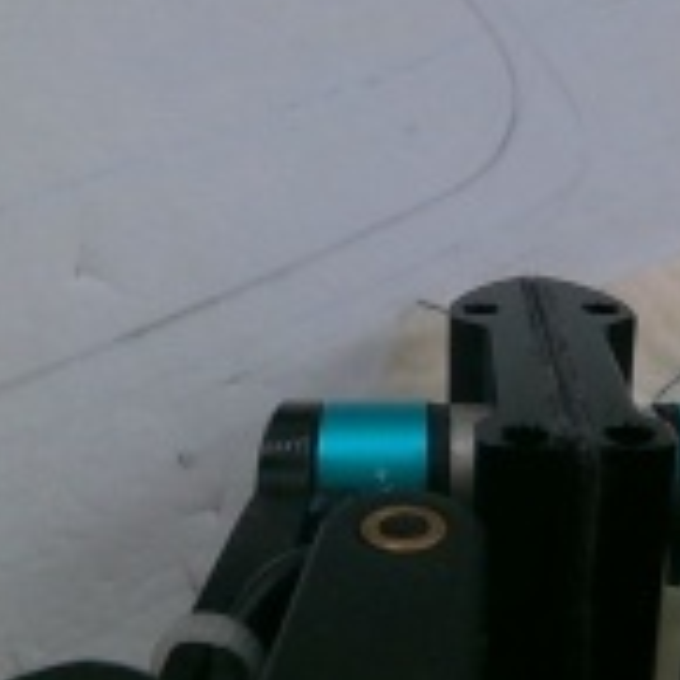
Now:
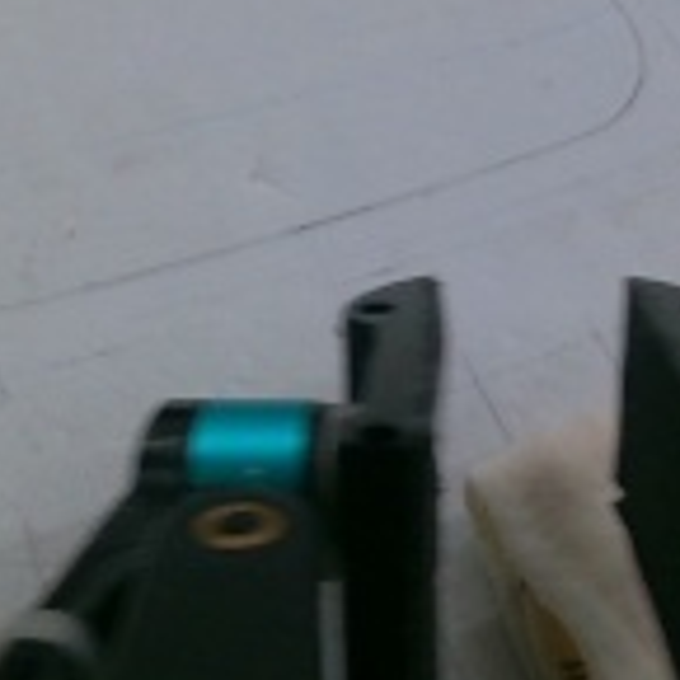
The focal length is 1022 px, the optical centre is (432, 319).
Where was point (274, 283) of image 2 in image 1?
[106, 406]
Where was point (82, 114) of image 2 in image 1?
out of view
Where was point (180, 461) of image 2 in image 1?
on the gripper
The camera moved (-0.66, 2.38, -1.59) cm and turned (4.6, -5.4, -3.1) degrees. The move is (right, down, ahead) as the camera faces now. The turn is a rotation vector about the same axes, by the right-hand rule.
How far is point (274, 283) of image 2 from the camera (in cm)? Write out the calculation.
Same point in image 1: (106, 406)
Lens distortion: small
Without the rotation = (106, 406) rotated by (-4.6, 5.4, 3.1) degrees = (201, 471)
Shift in y = 471 - 283 = 188 px
Pixels from centre = 471 - 319 = 152 px
Depth = (focal length * move down - pixels from centre * move ahead) / shift = (1022 * 2.38 - 152 * (-1.59)) / 188 = (2432.36 - (-241.68)) / 188 = 2674.04 / 188 = 14.2 cm
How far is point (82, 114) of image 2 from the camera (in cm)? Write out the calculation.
Same point in image 1: out of view, so can't triangulate
Estimated depth ~ 15.4 cm
